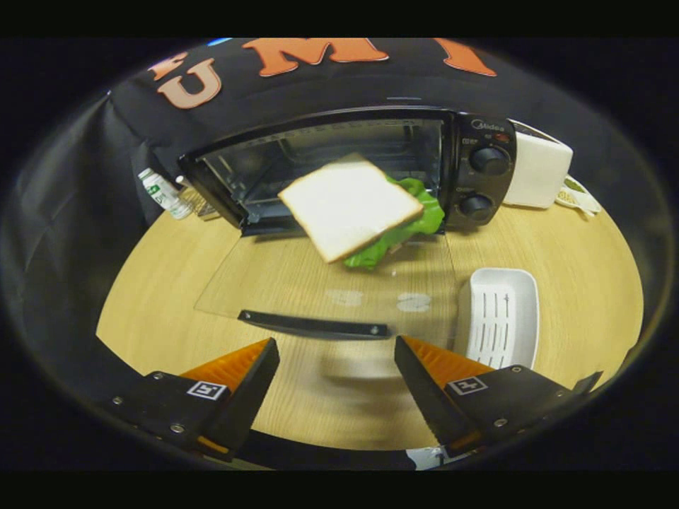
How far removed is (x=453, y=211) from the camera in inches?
8.66

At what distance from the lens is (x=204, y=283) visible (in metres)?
0.33

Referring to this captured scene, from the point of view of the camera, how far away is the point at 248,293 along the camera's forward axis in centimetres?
29.7

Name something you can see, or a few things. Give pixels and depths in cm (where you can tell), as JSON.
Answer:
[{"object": "white slotted tray", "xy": [501, 314], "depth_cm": 18.3}, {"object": "toaster oven door", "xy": [300, 283], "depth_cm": 28.5}, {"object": "white box", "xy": [536, 173]}, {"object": "small bottle", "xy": [164, 192], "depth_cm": 43.9}, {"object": "sandwich", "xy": [351, 206]}]

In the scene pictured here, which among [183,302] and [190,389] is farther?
[183,302]

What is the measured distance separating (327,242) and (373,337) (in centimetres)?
11.4

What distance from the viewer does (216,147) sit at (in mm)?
195

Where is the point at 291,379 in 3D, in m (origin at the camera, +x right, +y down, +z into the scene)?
(-0.052, 0.153, 0.211)

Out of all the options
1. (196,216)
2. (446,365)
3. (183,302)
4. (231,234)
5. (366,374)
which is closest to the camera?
(446,365)

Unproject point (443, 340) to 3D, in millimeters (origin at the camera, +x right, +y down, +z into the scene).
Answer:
(102, 95, 196)

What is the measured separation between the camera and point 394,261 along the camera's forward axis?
26.9 centimetres

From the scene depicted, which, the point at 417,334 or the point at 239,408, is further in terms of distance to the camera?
the point at 417,334

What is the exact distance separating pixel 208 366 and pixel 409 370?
111 millimetres

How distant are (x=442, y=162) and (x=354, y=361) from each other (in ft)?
0.77

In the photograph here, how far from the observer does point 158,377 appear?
64mm

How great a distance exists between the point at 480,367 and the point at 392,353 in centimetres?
13.2

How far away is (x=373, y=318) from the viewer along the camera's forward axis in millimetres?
232

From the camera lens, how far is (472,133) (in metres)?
0.13
